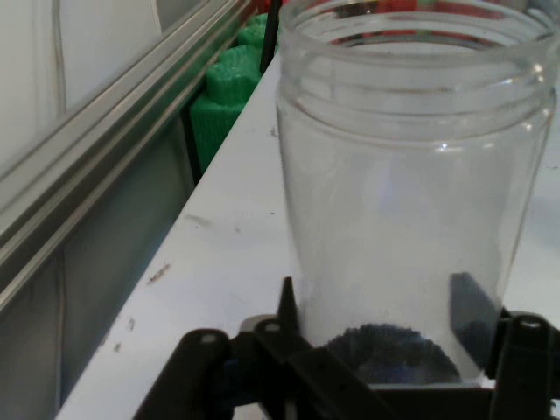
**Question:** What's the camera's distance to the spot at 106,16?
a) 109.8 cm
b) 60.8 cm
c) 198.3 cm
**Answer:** b) 60.8 cm

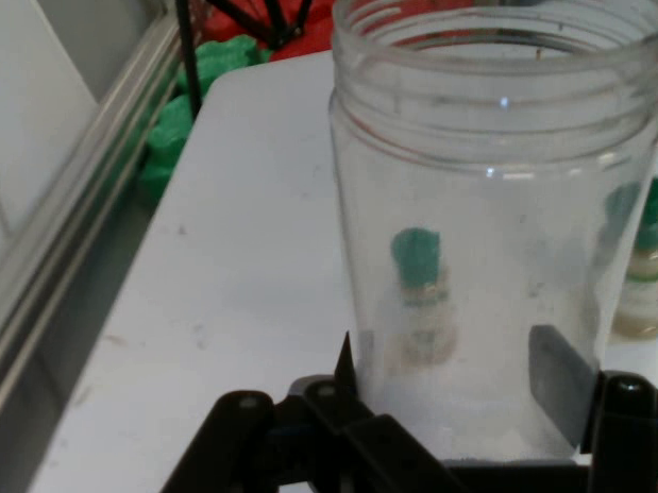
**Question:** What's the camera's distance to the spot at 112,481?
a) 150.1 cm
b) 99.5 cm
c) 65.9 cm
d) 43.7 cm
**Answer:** d) 43.7 cm

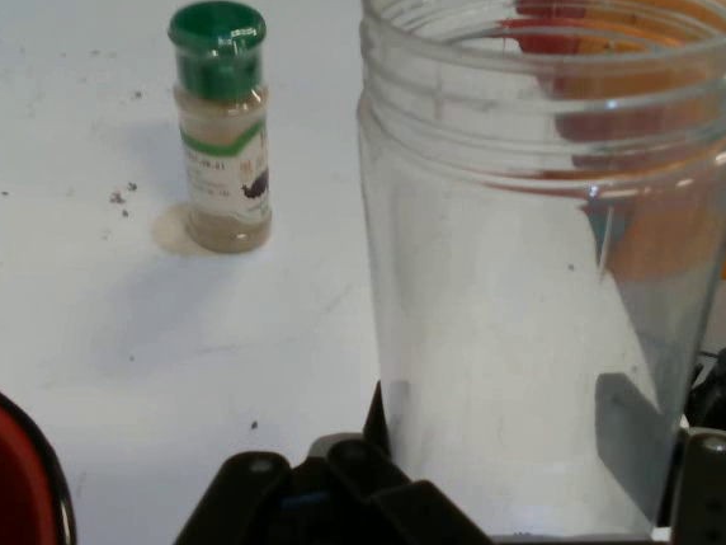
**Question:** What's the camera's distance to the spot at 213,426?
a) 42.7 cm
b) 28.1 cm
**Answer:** b) 28.1 cm

